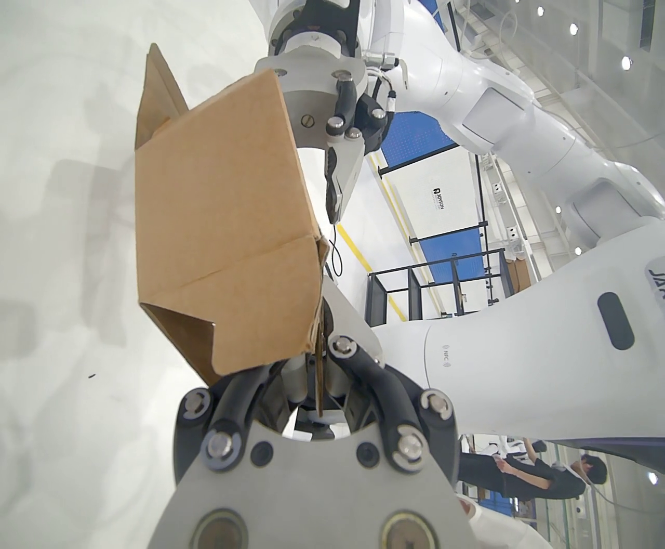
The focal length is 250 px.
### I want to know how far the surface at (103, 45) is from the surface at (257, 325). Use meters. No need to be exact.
0.33 m

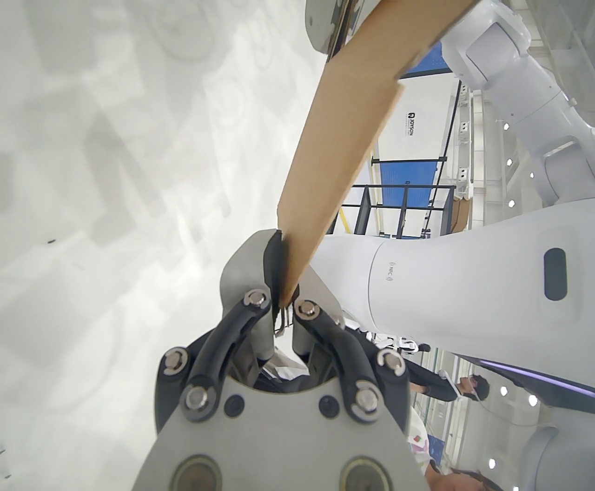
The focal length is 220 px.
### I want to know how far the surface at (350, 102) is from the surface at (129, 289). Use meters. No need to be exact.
0.22 m

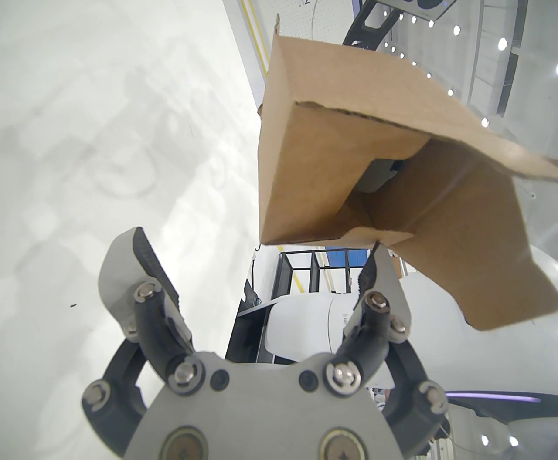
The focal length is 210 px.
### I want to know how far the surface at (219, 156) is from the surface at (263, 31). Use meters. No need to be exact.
2.88 m

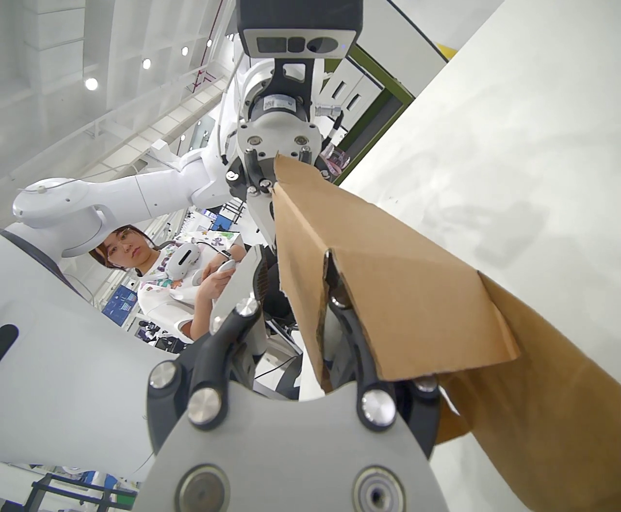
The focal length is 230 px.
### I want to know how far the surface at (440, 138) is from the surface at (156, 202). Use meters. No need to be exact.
0.51 m

